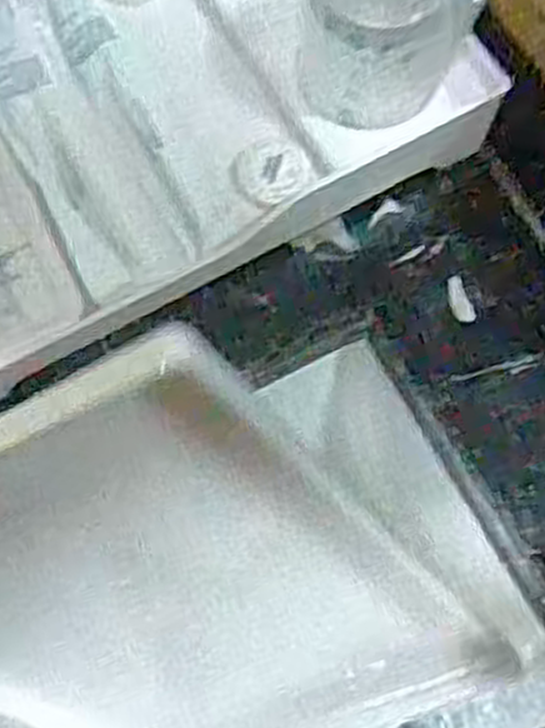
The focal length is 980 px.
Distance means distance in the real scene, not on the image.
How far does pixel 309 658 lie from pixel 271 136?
277 mm

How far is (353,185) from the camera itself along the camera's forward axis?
1.654 feet

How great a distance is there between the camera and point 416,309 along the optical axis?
531 mm

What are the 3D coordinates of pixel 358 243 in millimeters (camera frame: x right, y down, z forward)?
(46, -66, 538)

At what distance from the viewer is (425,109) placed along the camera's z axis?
507 millimetres

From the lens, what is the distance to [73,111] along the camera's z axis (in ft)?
1.760

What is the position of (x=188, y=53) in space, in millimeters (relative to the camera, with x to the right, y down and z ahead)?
(-46, -170, 538)

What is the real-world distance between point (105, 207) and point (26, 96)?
0.083m

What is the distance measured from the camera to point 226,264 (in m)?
0.512

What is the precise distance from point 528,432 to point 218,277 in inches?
7.05

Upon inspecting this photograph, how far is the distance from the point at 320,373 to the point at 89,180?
0.161 metres

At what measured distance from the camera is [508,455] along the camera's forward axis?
1.665 ft

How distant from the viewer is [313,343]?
52.6cm

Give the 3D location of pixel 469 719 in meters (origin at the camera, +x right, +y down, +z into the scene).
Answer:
(0.103, 0.187, 0.517)

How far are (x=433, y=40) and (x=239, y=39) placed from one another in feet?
0.378

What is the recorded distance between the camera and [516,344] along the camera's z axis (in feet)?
1.713

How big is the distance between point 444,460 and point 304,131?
0.185 metres

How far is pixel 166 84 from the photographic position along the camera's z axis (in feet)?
1.761
